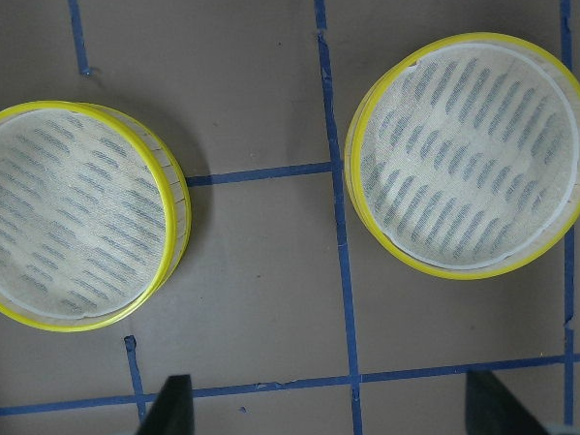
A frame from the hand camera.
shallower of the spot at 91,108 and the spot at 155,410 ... the spot at 155,410
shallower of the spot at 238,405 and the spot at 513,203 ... the spot at 513,203
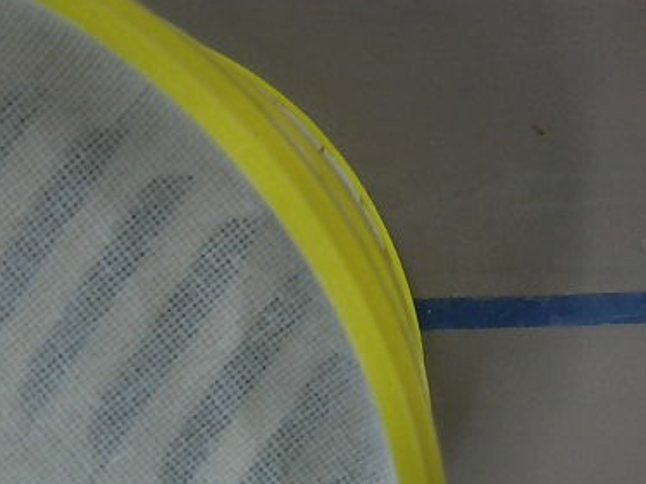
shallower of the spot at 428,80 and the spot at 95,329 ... the spot at 95,329
